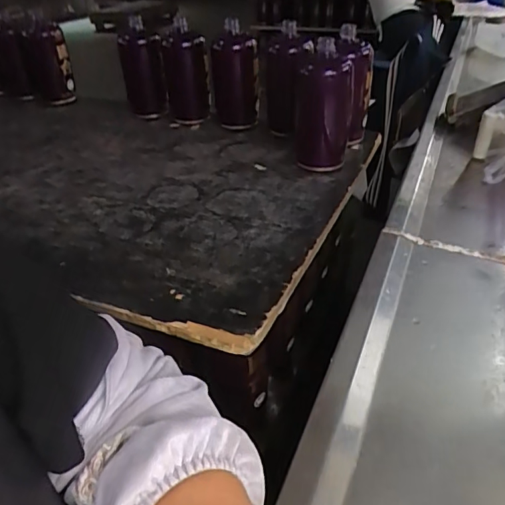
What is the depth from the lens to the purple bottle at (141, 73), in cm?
99.1
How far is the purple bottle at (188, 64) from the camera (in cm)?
95.8
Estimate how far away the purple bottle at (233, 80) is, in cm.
92.5
